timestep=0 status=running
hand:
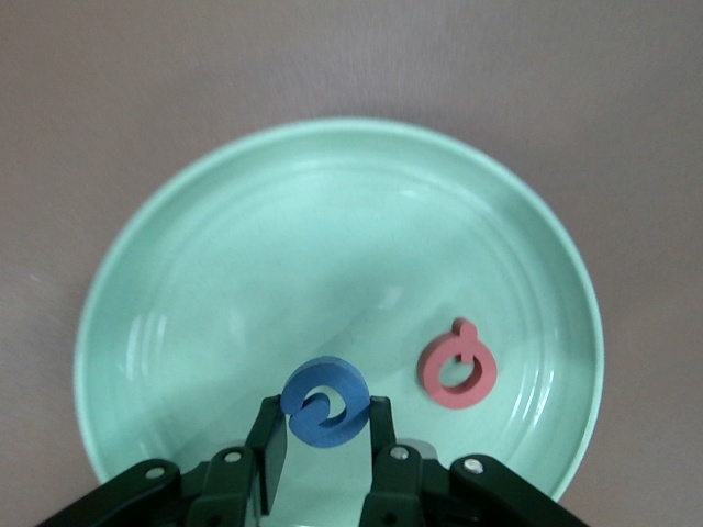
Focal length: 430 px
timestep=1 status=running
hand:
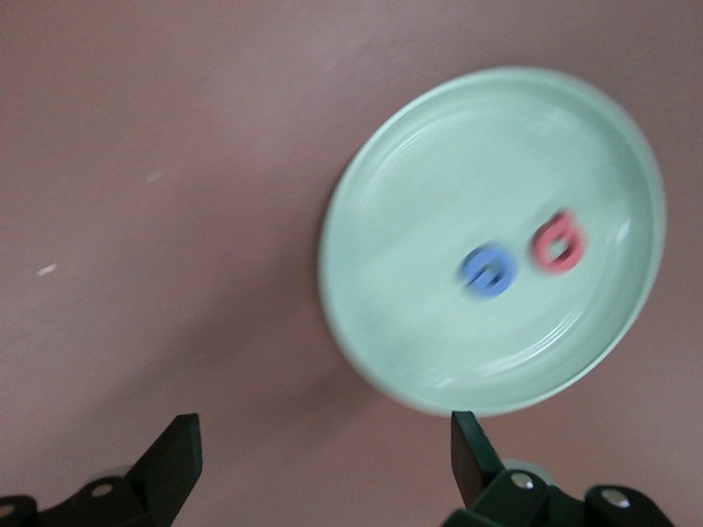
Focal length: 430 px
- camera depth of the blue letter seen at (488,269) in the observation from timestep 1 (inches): 10
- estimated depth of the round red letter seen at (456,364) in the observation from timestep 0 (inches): 7
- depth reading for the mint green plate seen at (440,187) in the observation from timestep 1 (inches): 10
